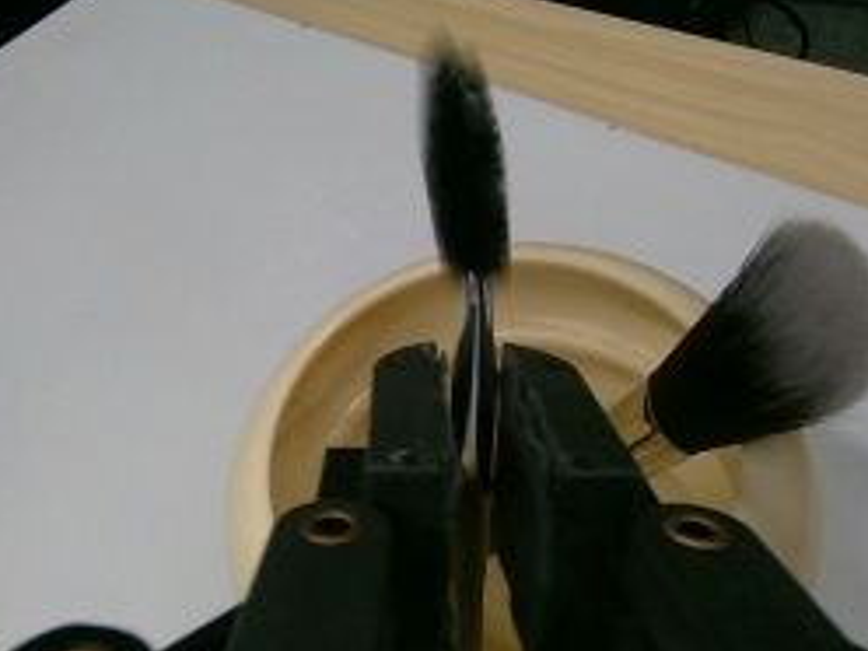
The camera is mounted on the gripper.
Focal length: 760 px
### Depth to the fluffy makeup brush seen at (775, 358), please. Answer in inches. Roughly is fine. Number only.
4

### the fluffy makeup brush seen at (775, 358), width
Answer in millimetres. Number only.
20

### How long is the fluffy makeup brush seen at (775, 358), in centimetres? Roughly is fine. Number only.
4

